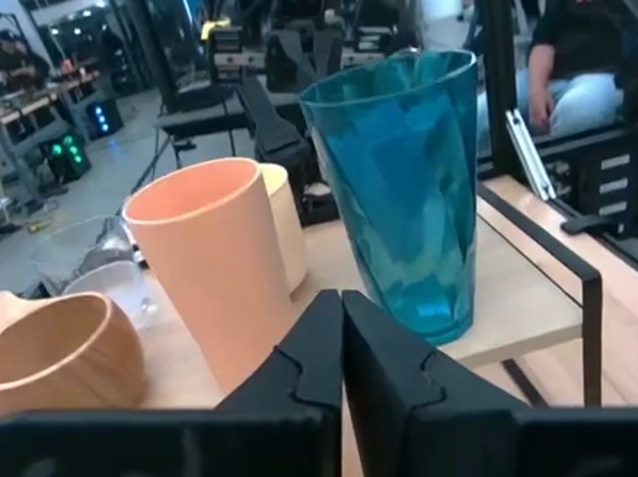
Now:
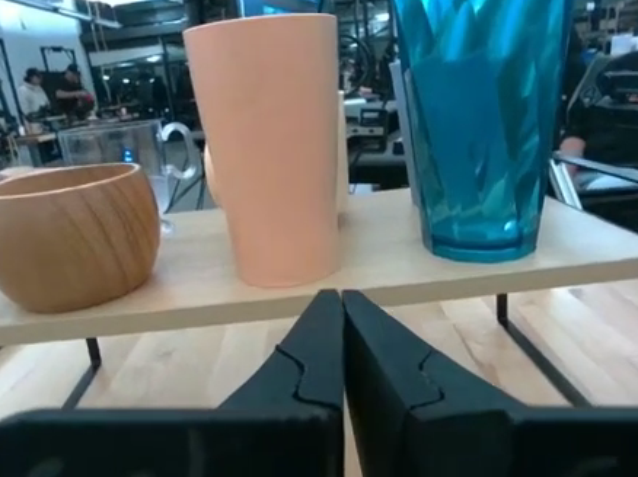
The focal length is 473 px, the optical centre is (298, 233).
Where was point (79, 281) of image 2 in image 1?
hidden
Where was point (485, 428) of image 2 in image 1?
on the gripper
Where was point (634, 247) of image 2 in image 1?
[555, 314]
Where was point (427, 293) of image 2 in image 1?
hidden
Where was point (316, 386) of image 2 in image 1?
on the gripper
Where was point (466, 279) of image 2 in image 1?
hidden
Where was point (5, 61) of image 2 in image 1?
out of view
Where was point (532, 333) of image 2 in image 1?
hidden
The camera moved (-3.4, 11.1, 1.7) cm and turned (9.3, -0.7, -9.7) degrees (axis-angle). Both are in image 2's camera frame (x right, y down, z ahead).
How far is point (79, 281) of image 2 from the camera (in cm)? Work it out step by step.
In image 1: hidden, so can't triangulate
Depth: about 23.8 cm
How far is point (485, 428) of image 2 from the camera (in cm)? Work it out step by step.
In image 1: it moves with the camera, so can't triangulate
Depth: about 4.1 cm
